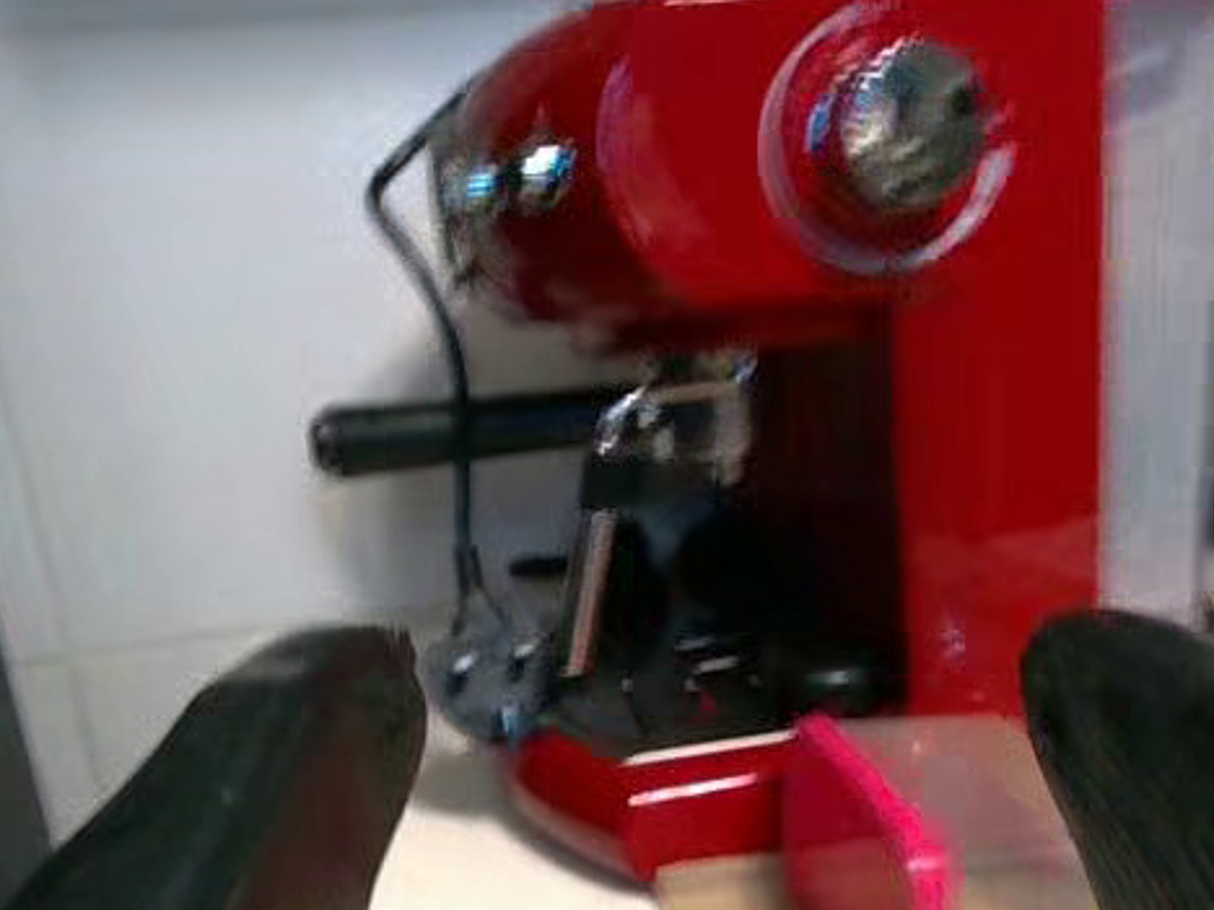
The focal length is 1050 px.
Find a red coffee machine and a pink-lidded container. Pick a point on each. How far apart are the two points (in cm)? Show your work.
Red coffee machine: at (888, 219), depth ~ 30.5 cm
Pink-lidded container: at (940, 893), depth ~ 23.5 cm
Gap in the image plane ~ 17.5 cm
Depth gap = 30.5 - 23.5 = 7.0 cm
Straight-line distance = sqrt(gap in the image plane**2 + depth gap**2) = sqrt(17.5**2 + 7.0**2) = 18.8 cm
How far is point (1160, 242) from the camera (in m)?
0.338
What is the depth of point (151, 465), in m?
0.524
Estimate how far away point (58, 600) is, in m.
0.528
